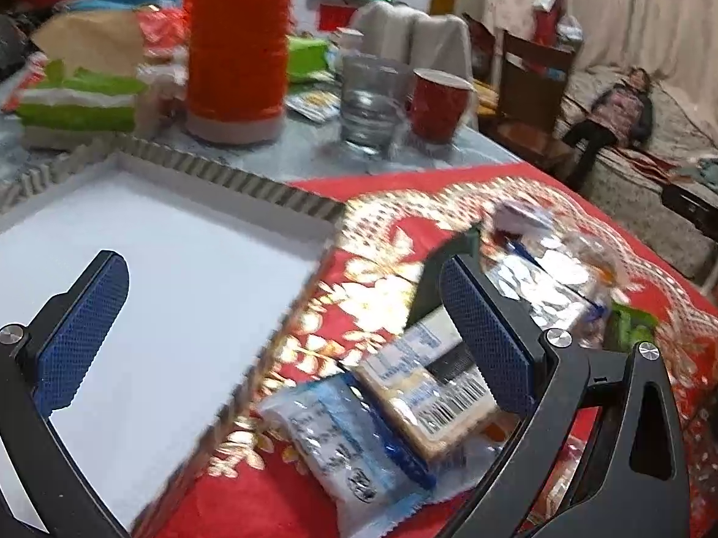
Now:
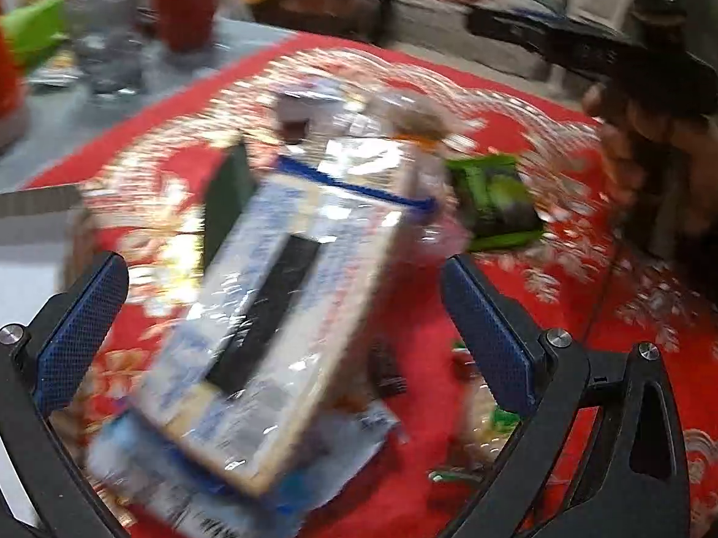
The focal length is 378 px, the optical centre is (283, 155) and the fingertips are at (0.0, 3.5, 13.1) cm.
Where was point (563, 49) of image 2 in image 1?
out of view
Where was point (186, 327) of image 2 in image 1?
[429, 328]
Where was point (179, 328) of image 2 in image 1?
[423, 327]
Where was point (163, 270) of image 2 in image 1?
[376, 297]
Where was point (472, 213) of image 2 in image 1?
[615, 345]
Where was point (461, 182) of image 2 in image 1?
[615, 320]
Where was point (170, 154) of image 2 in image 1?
[404, 216]
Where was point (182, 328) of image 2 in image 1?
[421, 330]
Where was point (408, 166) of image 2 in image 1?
[592, 283]
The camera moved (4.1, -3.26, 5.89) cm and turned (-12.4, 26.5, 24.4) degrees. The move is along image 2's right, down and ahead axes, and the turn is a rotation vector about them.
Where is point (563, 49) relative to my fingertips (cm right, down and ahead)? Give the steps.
Same point in image 1: out of view, so can't triangulate
Depth by eye ≈ 14.6 cm
Right of the camera ≈ 14.1 cm
Down from the camera ≈ -5.3 cm
From the fingertips = (right, down, depth) − fingertips = (14.1, -5.3, 14.6) − (0.0, 3.5, 13.1) = (14.1, -8.8, 1.5) cm
Between the fingers? no
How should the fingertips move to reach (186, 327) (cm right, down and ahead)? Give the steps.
Same point in image 1: (429, 328)
Lens distortion: noticeable, but triangulation still works here
Corrected for the turn = (429, 328) rotated by (12.4, -26.5, -24.4) degrees = (282, 197)
Disparity in y = 197 − 327 = -130 px
Pixels from centre = 197 − 155 = 42 px
Depth = (focal length × move down − pixels from centre × move ahead) ÷ disparity = (378 × (-3.26) − 42 × 5.89) ÷ (-130) = (-1232.28 − 247.38) ÷ (-130) = -1479.66 ÷ (-130) = 11.4 cm
Right of the camera ≈ -3.3 cm
Down from the camera ≈ 5.8 cm
From the fingertips = (right, down, depth) − fingertips = (-3.3, 5.8, 11.4) − (0.0, 3.5, 13.1) = (-3.3, 2.3, -1.7) cm
Between the fingers? no
